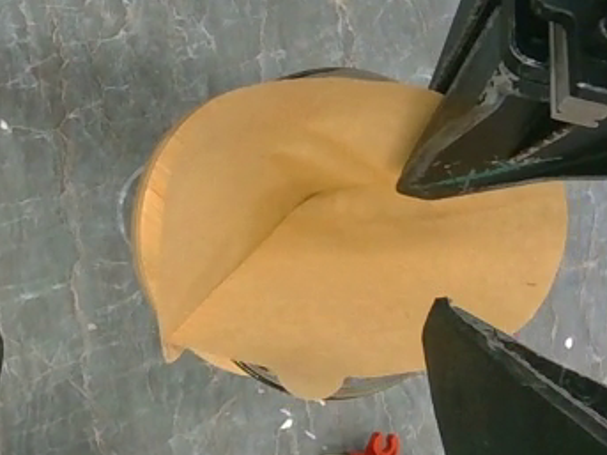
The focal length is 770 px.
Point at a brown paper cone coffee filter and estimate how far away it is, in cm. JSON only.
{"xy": [298, 264], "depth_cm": 22.9}
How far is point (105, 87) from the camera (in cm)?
37.7
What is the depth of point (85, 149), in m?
0.375
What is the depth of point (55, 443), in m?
0.375
